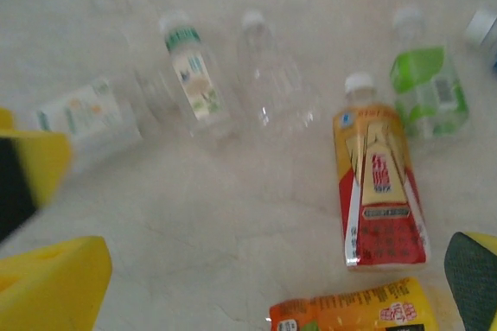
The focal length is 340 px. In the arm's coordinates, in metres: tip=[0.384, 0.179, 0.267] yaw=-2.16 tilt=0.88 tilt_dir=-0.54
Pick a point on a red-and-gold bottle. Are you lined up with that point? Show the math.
Red-and-gold bottle: pixel (376, 184)
Spot straight below the gripper: (294, 269)
Offset right in the picture ~ 0.070 m
Offset up in the picture ~ 0.062 m
Picture right, in the arm's axes = (cos(yaw), sin(yaw)) = (cos(-2.16), sin(-2.16)) = (-0.556, -0.831)
Picture up, in the arm's axes = (-sin(yaw), cos(yaw)) = (0.831, -0.556)
Move = offset right * picture right + offset up * picture up = 0.070 * (-0.556, -0.831) + 0.062 * (0.831, -0.556) = (0.013, -0.093) m
New position = tip + move = (0.384, 0.179) + (0.013, -0.093) = (0.397, 0.086) m
Distance to move = sqrt(0.013**2 + (-0.093)**2) = 0.094 m
Lined up (within 0.02 m)? 0.094 >= 0.02, so no
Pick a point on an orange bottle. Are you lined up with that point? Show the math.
Orange bottle: pixel (354, 314)
Spot straight below the gripper: (294, 269)
Offset right in the picture ~ 0.045 m
Offset up in the picture ~ -0.034 m
Picture right, in the arm's axes = (cos(yaw), sin(yaw)) = (cos(-2.16), sin(-2.16)) = (-0.556, -0.831)
Picture up, in the arm's axes = (-sin(yaw), cos(yaw)) = (0.831, -0.556)
Move = offset right * picture right + offset up * picture up = 0.045 * (-0.556, -0.831) + (-0.034) * (0.831, -0.556) = (-0.053, -0.018) m
New position = tip + move = (0.384, 0.179) + (-0.053, -0.018) = (0.331, 0.161) m
Distance to move = sqrt((-0.053)**2 + (-0.018)**2) = 0.056 m
Lined up (within 0.02 m)? 0.056 >= 0.02, so no
